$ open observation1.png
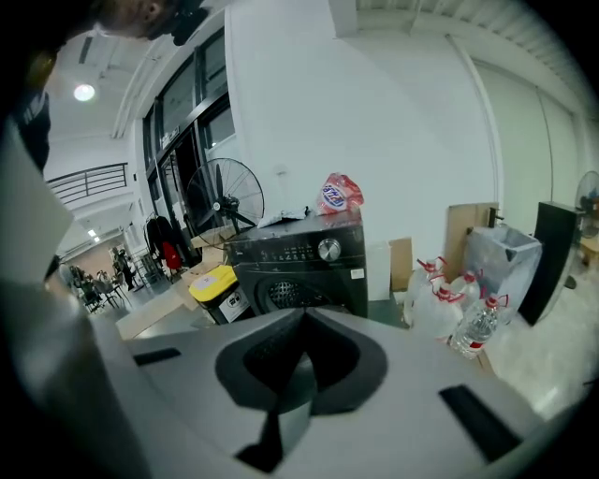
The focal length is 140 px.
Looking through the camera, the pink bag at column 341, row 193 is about sixty-two centimetres away.
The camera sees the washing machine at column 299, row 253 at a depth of forty-six centimetres.
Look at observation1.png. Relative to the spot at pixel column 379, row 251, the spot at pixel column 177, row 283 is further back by one hundred twenty-six centimetres.
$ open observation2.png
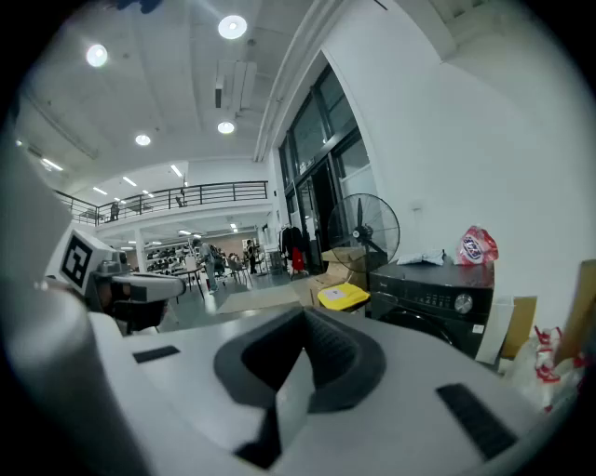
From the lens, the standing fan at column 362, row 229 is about one hundred thirty-one centimetres away.
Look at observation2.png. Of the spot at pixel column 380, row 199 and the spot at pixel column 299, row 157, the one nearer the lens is the spot at pixel column 380, row 199.
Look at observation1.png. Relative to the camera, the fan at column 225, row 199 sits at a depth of one hundred nine centimetres.
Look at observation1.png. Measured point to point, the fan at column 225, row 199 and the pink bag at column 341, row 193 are ninety-seven centimetres apart.
